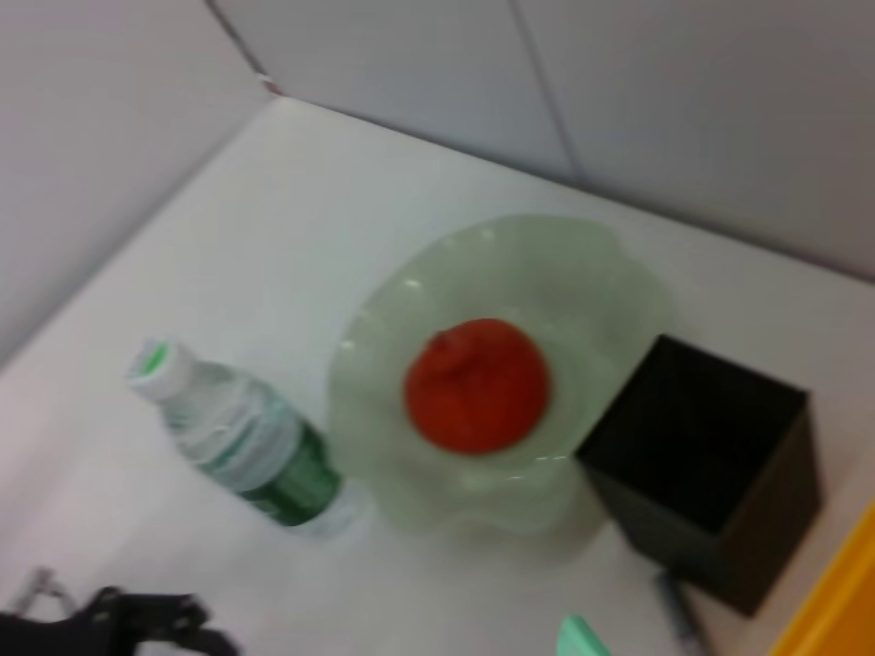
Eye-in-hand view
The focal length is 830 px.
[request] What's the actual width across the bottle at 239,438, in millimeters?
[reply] 60 mm
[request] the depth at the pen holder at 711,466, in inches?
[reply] 17.5 in
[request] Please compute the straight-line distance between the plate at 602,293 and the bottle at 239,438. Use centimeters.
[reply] 22.9 cm
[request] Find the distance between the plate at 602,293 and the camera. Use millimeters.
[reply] 505 mm
